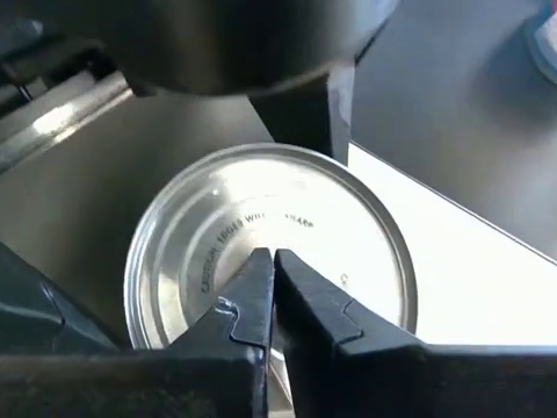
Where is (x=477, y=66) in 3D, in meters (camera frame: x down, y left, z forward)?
(-0.086, -0.120, 0.239)

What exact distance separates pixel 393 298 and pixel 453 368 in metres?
0.089

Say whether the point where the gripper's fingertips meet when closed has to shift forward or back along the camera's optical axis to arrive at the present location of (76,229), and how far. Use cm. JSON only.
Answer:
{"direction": "forward", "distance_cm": 4.7}

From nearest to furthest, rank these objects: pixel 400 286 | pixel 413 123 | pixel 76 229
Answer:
1. pixel 400 286
2. pixel 76 229
3. pixel 413 123

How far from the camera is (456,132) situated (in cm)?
22.1

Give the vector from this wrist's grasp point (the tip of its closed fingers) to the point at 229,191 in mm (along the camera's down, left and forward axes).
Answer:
(-23, 16, 7)

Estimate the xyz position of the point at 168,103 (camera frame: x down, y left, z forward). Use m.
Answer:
(-0.053, 0.055, 0.184)

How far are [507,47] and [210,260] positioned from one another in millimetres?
245

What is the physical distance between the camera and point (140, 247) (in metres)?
0.109

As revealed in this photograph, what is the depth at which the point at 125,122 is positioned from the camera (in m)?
0.175

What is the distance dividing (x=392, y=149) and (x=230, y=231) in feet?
0.416

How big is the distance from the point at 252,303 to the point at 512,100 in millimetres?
235

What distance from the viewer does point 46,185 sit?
0.517 ft

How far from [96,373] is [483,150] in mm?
235

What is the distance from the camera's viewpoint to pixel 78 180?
162 millimetres

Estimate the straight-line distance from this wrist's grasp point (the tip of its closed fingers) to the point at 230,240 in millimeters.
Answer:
18

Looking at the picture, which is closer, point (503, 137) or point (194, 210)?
point (194, 210)

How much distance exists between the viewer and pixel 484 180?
0.217m

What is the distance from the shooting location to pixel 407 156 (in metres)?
0.209

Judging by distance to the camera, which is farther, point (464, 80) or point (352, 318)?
point (464, 80)

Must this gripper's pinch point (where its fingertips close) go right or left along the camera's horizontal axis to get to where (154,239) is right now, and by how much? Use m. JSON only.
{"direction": "left", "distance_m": 0.037}

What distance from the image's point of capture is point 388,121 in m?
0.212

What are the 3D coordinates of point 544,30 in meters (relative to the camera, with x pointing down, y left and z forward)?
(-0.111, -0.166, 0.250)

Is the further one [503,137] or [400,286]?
[503,137]

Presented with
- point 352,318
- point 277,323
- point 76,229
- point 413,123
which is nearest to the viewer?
point 352,318

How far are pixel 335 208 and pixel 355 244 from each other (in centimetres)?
1.3

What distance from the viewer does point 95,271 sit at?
0.155 m
